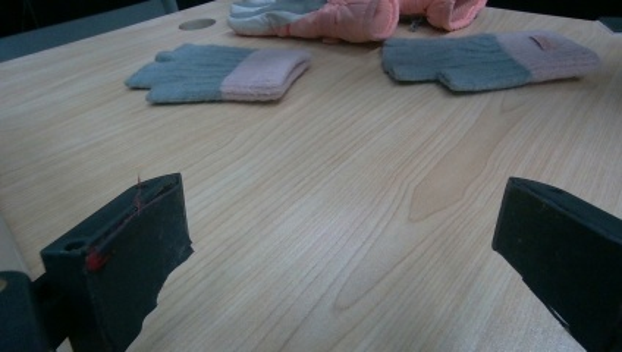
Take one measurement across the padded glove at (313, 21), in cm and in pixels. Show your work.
Actual size ≈ 18.7 cm
Edge pixels: (229, 21), (396, 21)
Size in pixels = 396 - 229 = 167 px
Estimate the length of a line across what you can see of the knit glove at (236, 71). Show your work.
Actual size ≈ 15.9 cm
Edge pixels: (132, 75), (304, 70)
Size in pixels = sqrt((304 - 132)^2 + (75 - 70)^2) = 172 px
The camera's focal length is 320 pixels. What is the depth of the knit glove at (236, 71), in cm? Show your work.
Depth = focal length * actual size / size in pixels = 320 * 15.9 / 172 = 29.6 cm
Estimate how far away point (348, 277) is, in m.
0.14
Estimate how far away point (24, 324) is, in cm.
4.7
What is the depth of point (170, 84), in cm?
27.2
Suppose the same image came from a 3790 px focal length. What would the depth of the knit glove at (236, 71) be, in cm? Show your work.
Depth = focal length * actual size / size in pixels = 3790 * 15.9 / 172 = 350.4 cm
